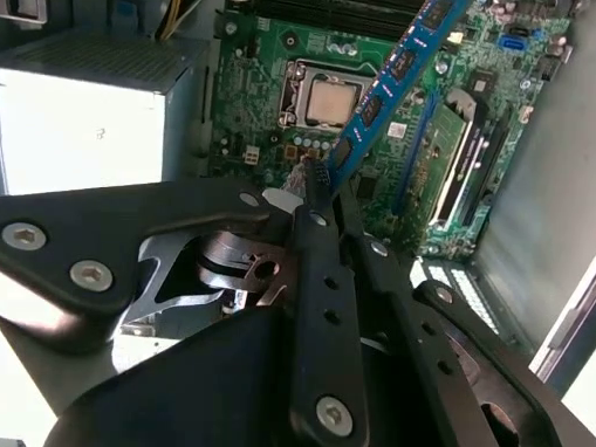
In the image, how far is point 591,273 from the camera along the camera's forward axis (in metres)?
0.254

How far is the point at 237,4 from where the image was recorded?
310 mm

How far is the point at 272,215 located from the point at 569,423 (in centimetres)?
8.2

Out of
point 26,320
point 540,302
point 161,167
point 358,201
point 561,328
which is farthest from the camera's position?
point 358,201

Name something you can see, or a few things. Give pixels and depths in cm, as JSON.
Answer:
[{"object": "green motherboard", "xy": [266, 61], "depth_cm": 33.7}]

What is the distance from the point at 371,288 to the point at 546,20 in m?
0.310

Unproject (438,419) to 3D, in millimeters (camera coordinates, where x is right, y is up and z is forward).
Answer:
(22, -31, 73)

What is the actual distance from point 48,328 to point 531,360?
1.070ft

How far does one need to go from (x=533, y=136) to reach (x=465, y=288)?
0.439 feet

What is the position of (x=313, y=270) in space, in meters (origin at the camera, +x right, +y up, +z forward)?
(0.003, -0.010, 0.101)

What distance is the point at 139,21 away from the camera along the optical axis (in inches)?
12.95

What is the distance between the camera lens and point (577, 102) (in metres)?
0.317

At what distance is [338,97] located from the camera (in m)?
0.347

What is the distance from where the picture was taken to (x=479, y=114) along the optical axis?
0.293 metres

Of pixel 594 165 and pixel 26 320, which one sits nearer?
pixel 26 320

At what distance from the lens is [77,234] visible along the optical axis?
3.33 inches

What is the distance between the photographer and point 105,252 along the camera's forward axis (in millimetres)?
85

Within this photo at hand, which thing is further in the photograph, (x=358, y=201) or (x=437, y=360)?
(x=358, y=201)
